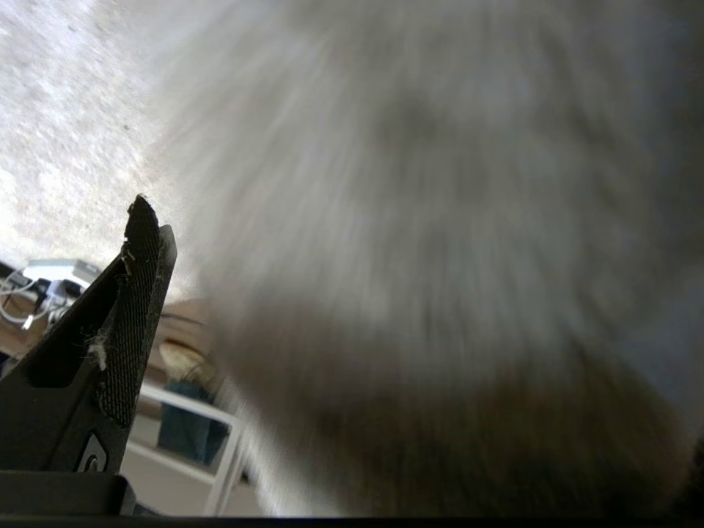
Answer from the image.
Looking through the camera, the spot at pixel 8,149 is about 459 mm away.
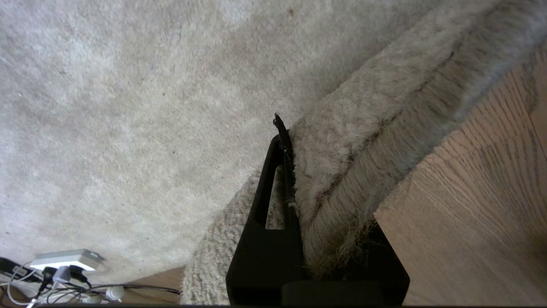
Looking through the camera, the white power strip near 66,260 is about 694 mm away.
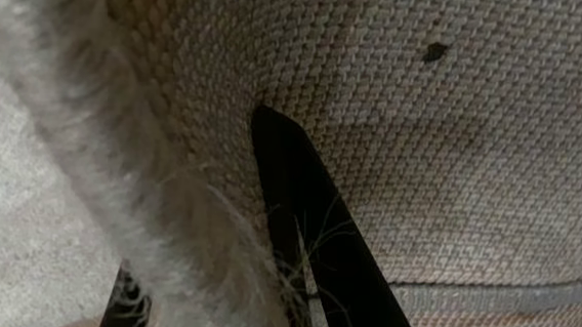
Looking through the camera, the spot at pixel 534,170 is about 174 mm away.
